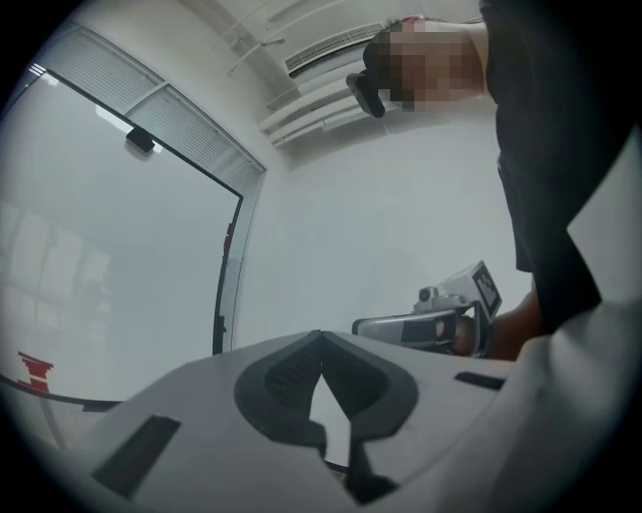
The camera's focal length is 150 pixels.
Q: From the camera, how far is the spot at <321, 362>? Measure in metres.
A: I'd say 0.096 metres.
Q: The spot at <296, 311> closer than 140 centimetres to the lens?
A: yes
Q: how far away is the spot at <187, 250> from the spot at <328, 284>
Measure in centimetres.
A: Best guess: 80.7 centimetres.
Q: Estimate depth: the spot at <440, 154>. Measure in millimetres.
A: About 938 millimetres.
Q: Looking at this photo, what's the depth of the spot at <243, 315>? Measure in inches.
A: 38.1 inches from the camera.
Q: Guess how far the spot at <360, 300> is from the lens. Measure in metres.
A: The camera is 0.887 metres from the spot at <360, 300>.
